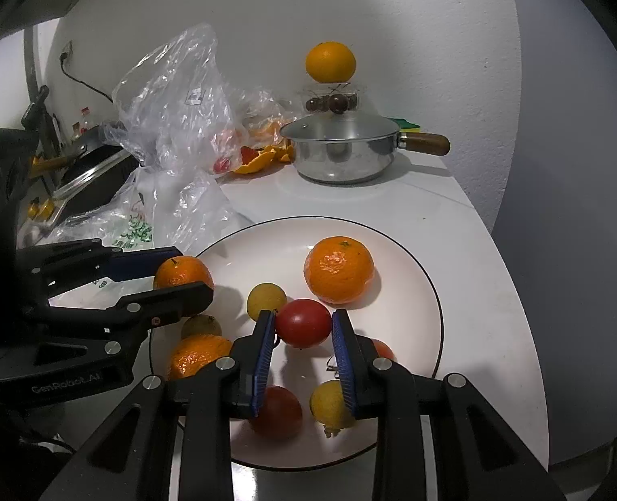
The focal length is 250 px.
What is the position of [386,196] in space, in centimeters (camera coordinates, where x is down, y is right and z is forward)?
(-6.3, 9.1, 27.6)

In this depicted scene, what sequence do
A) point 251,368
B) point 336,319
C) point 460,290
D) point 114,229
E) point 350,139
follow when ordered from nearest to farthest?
point 251,368 → point 336,319 → point 460,290 → point 350,139 → point 114,229

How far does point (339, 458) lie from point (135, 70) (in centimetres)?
47.2

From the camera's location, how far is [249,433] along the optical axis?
0.097 metres

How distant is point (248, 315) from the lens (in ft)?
0.535

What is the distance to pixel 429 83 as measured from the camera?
421 millimetres

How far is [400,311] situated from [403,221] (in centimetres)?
11.9

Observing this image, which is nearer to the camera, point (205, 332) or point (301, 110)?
point (205, 332)

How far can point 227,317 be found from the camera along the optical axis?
0.161 meters

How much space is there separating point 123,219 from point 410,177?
1.346 ft

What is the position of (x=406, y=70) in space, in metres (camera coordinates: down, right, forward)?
(-0.399, 0.220, 0.416)

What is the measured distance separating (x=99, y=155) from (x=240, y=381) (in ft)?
1.999

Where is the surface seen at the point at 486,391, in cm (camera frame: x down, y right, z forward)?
(8.4, 10.8, 10.3)

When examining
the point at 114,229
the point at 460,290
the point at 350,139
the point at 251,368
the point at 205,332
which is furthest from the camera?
the point at 114,229

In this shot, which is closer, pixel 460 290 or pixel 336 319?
pixel 336 319

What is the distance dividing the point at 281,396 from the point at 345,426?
0.108ft

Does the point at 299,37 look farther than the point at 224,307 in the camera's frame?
Yes

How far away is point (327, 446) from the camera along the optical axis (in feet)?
0.280

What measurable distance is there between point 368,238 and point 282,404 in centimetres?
12.5

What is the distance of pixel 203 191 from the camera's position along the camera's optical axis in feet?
0.662

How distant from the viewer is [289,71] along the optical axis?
46.7 cm

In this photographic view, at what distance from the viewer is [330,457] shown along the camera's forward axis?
0.076m

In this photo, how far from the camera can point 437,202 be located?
10.14 inches
